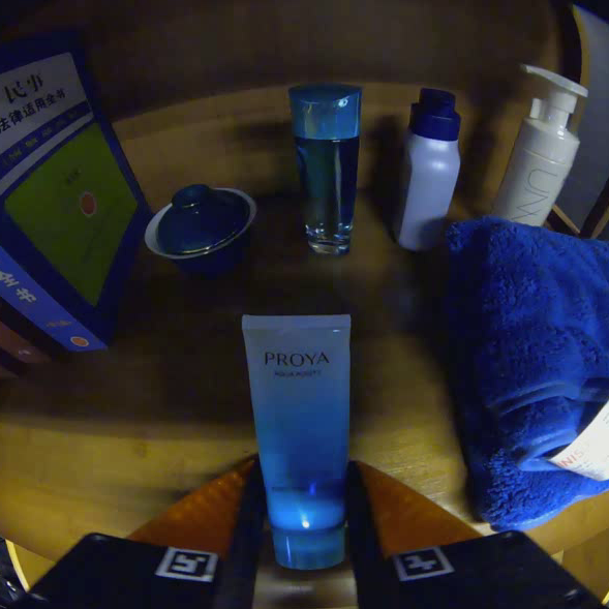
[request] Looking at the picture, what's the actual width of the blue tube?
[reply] 1.3 inches
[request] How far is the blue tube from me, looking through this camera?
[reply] 4.4 inches
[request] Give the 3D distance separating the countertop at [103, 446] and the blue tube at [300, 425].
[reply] 6.4 inches
